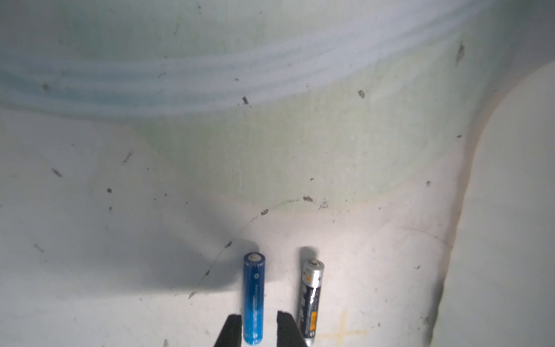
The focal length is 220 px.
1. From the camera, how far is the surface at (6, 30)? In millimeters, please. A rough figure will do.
approx. 69 mm
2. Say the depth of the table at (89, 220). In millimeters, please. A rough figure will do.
approx. 84 mm
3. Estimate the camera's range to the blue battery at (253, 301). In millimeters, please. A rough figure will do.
approx. 98 mm
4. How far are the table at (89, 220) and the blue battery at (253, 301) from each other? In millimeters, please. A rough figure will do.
approx. 79 mm
